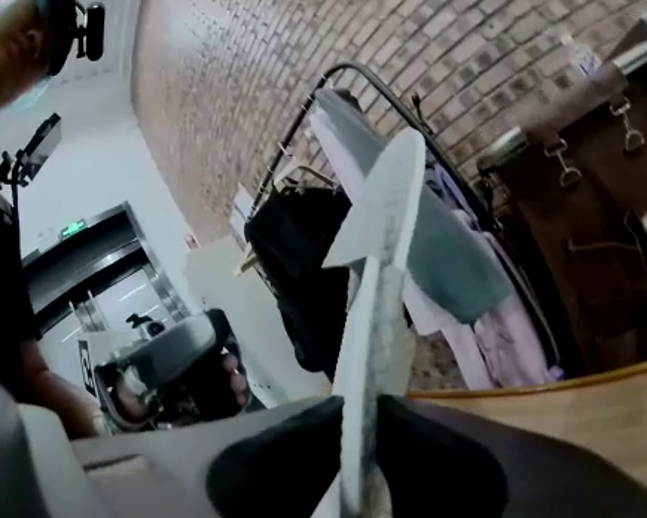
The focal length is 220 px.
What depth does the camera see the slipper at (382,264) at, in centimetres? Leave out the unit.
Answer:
11
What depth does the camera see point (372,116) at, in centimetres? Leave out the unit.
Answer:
76
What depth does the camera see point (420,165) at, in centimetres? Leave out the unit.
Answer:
12
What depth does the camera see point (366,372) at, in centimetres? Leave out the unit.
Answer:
9
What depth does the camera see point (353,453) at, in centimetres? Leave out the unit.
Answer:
8
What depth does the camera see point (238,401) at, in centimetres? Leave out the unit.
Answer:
17
